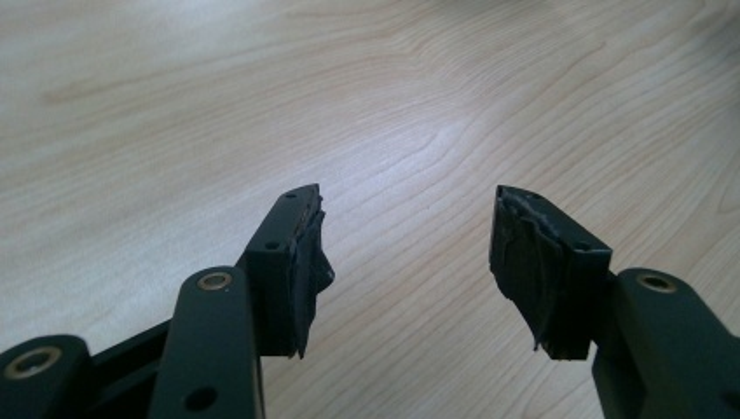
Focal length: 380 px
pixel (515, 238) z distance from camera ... 9.2 cm
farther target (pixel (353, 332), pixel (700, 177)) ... Pixel (700, 177)
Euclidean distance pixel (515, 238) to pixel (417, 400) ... 9.5 cm
